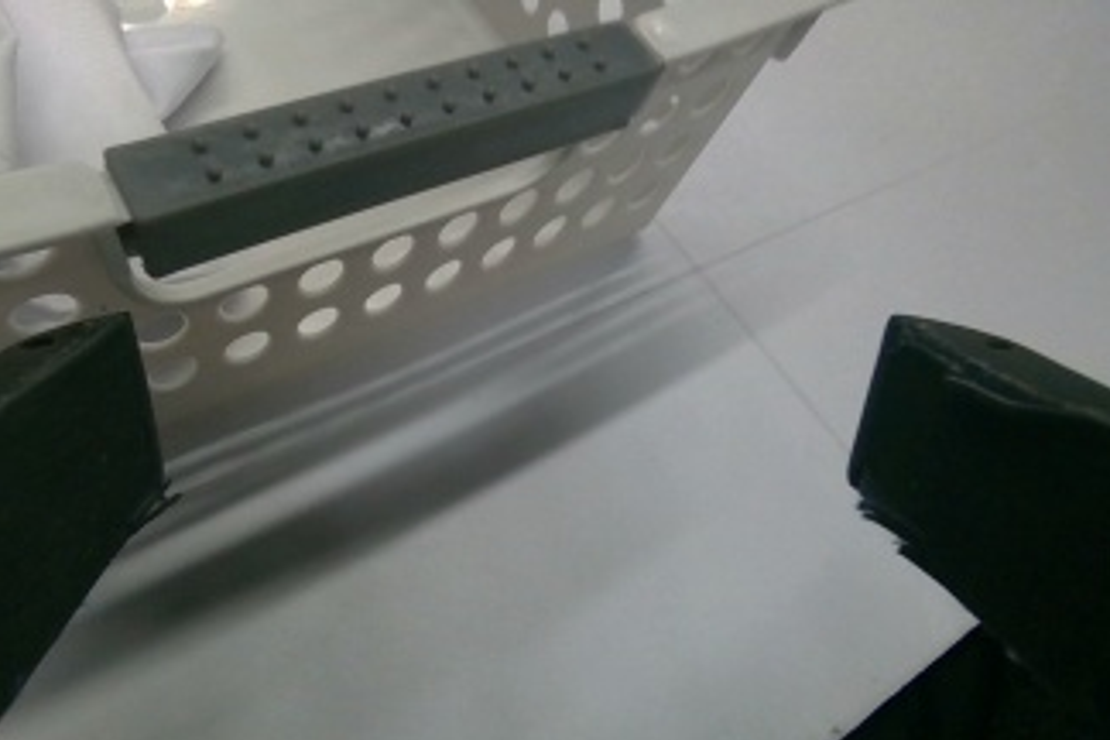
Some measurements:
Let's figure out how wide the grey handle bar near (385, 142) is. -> 0.5 in
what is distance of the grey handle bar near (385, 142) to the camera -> 3.5 in
